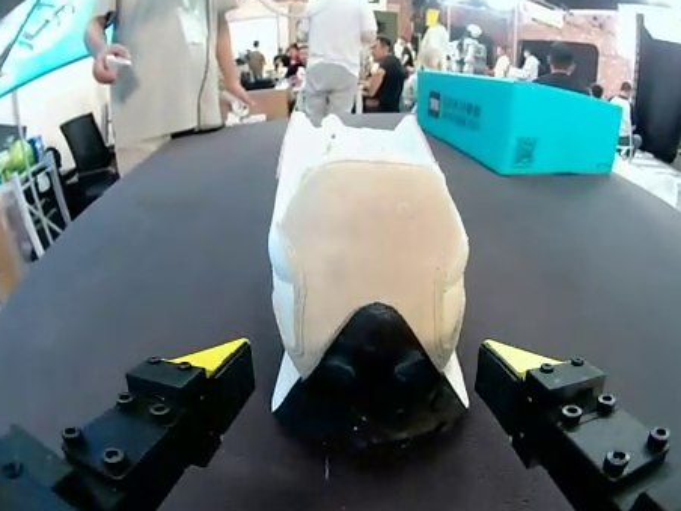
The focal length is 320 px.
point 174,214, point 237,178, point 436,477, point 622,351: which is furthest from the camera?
point 237,178

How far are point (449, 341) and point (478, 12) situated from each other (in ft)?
19.345

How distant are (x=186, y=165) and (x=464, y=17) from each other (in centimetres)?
551.5

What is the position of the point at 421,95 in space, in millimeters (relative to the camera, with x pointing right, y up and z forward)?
(178, 359, 633)

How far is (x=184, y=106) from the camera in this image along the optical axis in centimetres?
76.1

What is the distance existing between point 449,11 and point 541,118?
5367 mm

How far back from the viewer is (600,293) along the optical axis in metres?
0.191

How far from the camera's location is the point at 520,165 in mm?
401

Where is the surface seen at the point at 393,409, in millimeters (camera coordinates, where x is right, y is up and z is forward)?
(18, -56, 104)

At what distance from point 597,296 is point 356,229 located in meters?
0.228

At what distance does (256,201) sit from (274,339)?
0.702 ft

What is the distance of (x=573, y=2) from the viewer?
3085mm

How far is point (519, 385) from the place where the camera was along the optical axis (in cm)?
7.3

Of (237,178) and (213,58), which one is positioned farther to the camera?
(213,58)

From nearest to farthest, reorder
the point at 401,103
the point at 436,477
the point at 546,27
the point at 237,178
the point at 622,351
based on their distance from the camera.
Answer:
the point at 436,477 < the point at 622,351 < the point at 237,178 < the point at 401,103 < the point at 546,27

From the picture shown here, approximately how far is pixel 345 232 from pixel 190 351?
15.0 centimetres

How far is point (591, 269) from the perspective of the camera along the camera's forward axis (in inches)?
8.56

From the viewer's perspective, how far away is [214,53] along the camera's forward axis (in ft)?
2.521

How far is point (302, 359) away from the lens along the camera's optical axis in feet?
0.306

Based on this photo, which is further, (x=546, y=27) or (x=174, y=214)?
(x=546, y=27)

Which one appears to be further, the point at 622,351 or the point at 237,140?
the point at 237,140

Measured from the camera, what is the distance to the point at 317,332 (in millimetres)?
88

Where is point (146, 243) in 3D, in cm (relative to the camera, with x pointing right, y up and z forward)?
(-20.3, 0.9, 28.8)
